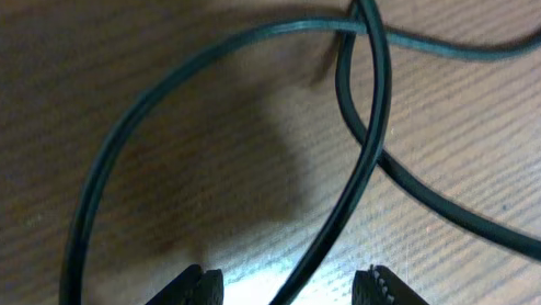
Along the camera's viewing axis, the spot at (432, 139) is 13.2 cm out.
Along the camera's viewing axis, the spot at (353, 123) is 12.1 cm out.
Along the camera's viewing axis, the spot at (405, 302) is 7.1 cm out.
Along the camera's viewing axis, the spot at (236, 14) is 11.3 cm out.
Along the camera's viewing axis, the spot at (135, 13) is 10.7 cm out.
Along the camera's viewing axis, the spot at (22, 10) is 10.1 cm out.
